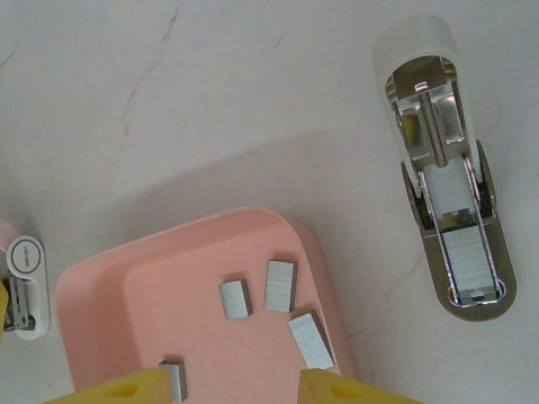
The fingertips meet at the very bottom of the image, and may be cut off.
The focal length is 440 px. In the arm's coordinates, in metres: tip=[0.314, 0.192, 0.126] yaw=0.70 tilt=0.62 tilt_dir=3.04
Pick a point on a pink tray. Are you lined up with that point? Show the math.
Pink tray: pixel (138, 304)
Where the gripper would land if it went straight down: (347, 299)
Gap right in the picture: about -0.112 m
Gap up in the picture: about -0.012 m
Picture right, in the arm's axes = (cos(yaw), sin(yaw)) = (cos(0.70), sin(0.70)) = (0.765, 0.644)
Picture up, in the arm's axes = (-sin(yaw), cos(yaw)) = (-0.644, 0.765)
Move = gap right * picture right + gap up * picture up = -0.112 * (0.765, 0.644) + (-0.012) * (-0.644, 0.765) = (-0.078, -0.081) m
New position = tip + move = (0.314, 0.192) + (-0.078, -0.081) = (0.236, 0.111) m
Distance to move = sqrt((-0.078)^2 + (-0.081)^2) = 0.112 m
Lined up (within 0.02 m)? 0.112 >= 0.02, so no
